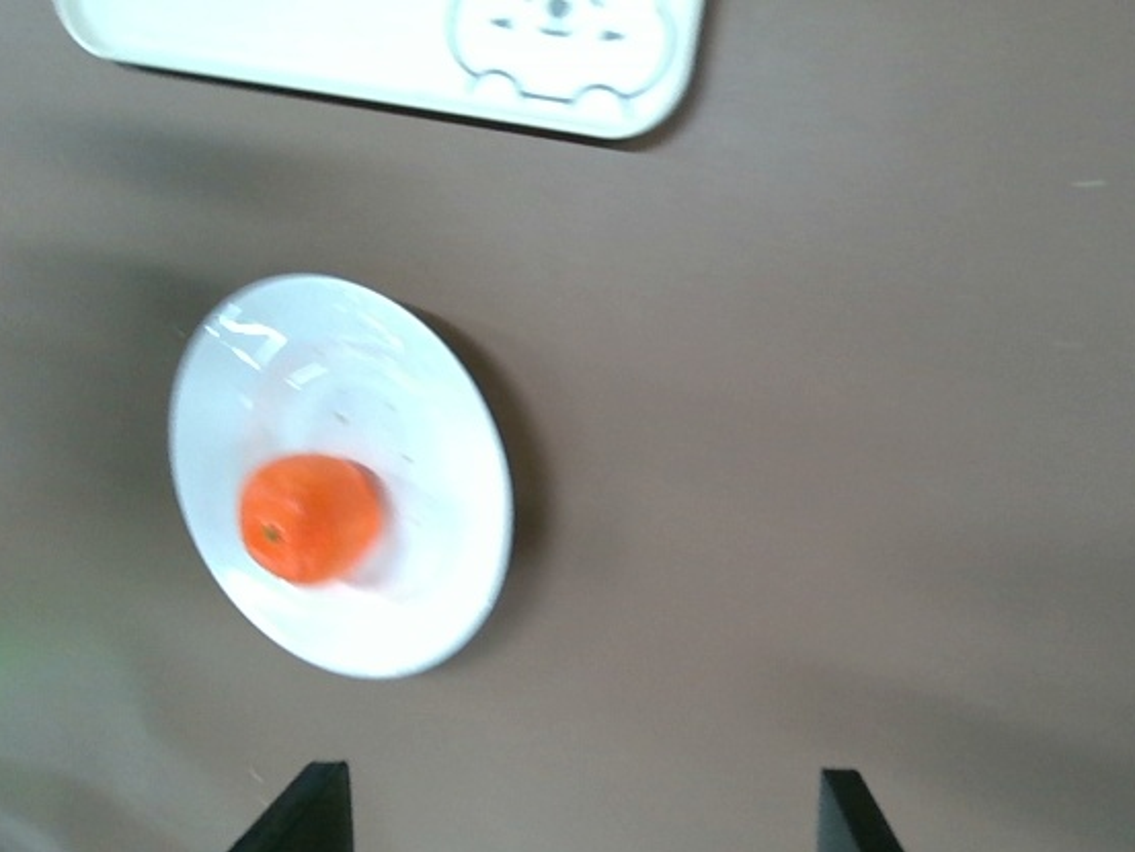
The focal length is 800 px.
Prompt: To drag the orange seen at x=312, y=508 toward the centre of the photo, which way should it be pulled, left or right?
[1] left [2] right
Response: 2

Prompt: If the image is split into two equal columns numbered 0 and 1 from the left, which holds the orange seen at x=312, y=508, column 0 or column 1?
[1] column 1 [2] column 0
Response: 2

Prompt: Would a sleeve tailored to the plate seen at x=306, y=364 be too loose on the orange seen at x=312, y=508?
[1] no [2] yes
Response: 2

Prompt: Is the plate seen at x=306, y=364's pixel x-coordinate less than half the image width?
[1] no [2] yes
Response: 2

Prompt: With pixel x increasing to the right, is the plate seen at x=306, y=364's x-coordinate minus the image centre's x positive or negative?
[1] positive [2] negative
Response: 2

